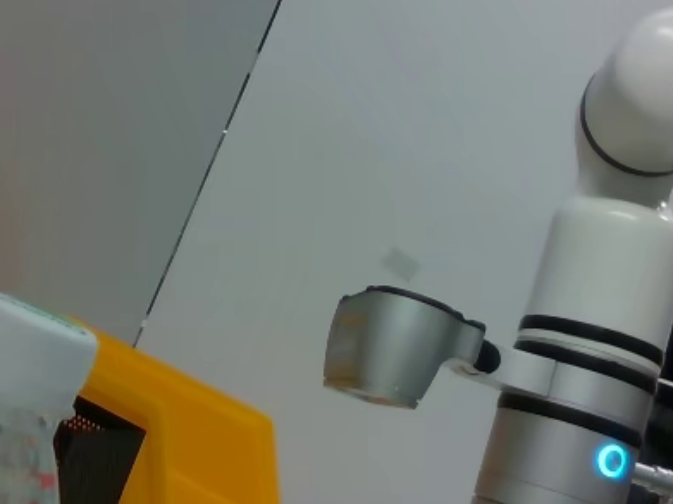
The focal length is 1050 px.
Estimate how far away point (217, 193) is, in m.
0.970
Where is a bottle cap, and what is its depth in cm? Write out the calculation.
Location: (18, 351)
Opposite edges: (2, 399), (39, 310)
Apparent span = sqrt((39 - 2)^2 + (399 - 310)^2) = 96 px
Actual span ≈ 2.0 cm
Depth = focal length * actual span / apparent span = 1050 * 2.0 / 96 = 21.9 cm
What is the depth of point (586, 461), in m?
0.466
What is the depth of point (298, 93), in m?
0.955
